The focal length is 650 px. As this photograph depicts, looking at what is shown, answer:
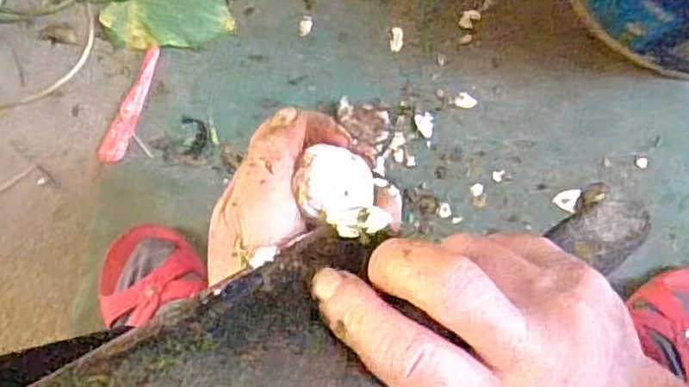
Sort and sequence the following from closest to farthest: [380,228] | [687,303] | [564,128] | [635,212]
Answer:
[380,228] → [635,212] → [687,303] → [564,128]

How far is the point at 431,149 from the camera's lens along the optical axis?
1.756 feet

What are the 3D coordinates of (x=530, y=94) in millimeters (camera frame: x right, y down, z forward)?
(157, -84, 544)

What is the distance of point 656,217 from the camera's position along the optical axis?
541 mm

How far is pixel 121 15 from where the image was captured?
548 millimetres

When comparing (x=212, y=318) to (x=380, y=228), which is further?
(x=380, y=228)

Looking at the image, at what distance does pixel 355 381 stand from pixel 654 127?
43.9 centimetres

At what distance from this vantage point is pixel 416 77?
0.54 m

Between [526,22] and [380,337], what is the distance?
43.2 centimetres

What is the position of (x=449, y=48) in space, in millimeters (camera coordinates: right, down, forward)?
(89, -123, 546)

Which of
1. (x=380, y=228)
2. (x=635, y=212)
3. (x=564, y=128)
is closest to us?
(x=380, y=228)

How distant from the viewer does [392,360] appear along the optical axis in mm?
185

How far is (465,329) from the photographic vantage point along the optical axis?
18.2 centimetres

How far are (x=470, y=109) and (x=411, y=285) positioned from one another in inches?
14.75

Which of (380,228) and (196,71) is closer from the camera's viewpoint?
(380,228)

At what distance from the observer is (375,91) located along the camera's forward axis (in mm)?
543

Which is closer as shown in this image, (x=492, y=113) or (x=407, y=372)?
(x=407, y=372)

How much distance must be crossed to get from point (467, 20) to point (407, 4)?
2.05 inches

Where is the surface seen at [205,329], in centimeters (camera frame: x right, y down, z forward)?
(-4.2, 4.1, 19.4)

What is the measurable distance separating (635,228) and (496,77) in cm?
29.5

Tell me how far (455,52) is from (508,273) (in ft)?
1.22

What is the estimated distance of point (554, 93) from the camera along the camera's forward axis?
0.55m

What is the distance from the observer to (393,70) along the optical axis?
1.794 feet
